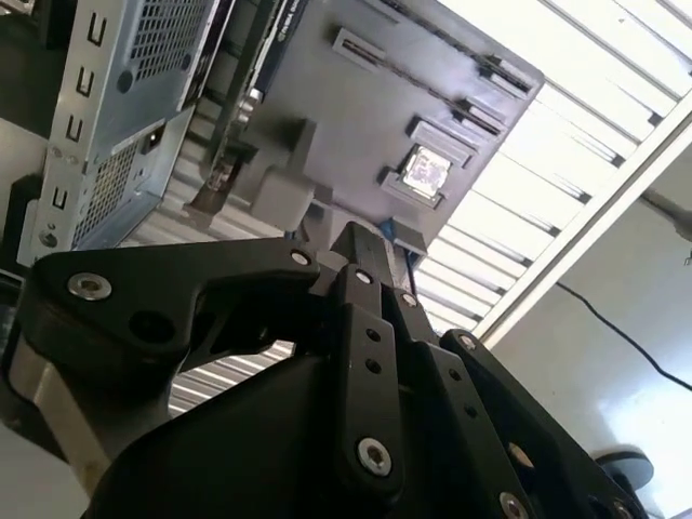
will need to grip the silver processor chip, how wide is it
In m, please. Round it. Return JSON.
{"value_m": 0.04}

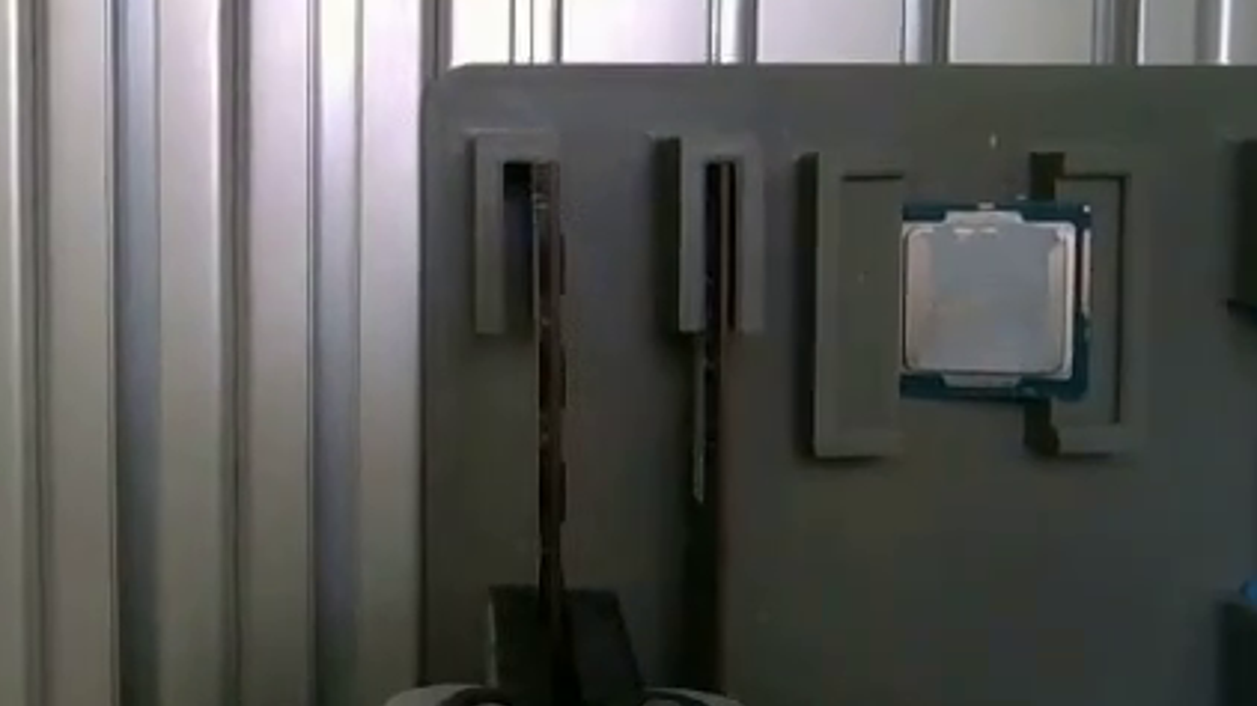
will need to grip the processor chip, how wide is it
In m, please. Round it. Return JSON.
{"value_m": 0.03}

